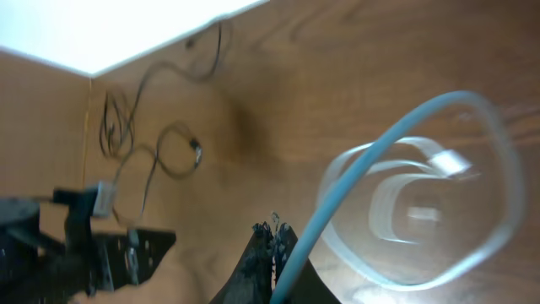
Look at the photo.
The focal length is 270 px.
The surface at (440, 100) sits 39 cm from the camera.
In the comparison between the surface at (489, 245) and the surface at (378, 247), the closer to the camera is the surface at (489, 245).
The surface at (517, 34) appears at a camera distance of 35 cm.
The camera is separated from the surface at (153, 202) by 72 cm.
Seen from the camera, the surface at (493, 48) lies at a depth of 37 cm.
